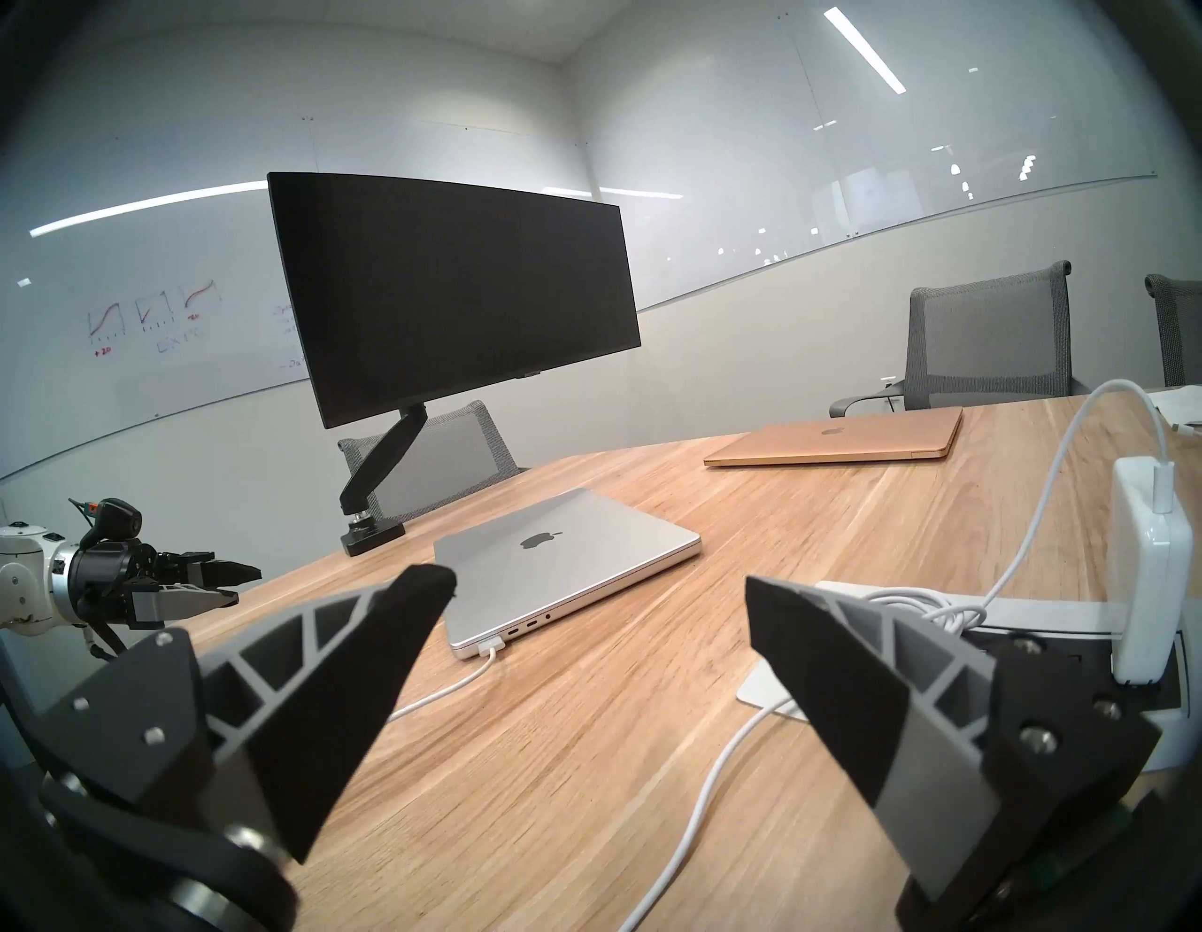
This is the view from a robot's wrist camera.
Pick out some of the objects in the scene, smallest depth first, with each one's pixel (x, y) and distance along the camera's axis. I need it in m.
1. silver laptop: [519, 573]; 0.419 m
2. rose gold laptop: [929, 433]; 0.482 m
3. black monitor: [404, 293]; 0.695 m
4. gray mesh office chair: [1006, 338]; 0.901 m
5. gray mesh office chair: [458, 454]; 1.370 m
6. whiteboard: [773, 139]; 2.048 m

